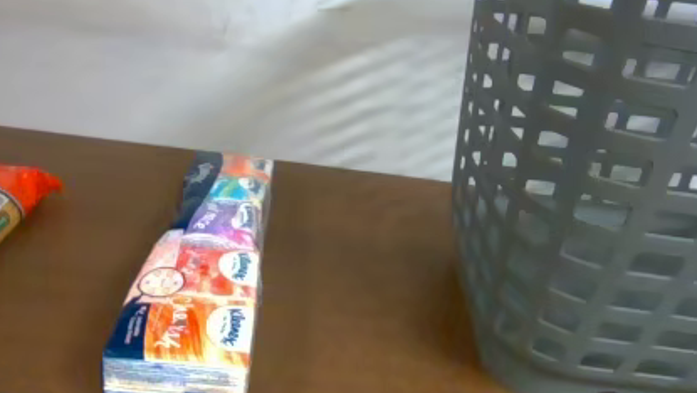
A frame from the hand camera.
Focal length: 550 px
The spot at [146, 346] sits 26.3 centimeters from the camera.
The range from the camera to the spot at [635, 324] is 28.8 centimeters.
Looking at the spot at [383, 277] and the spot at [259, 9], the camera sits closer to the spot at [383, 277].
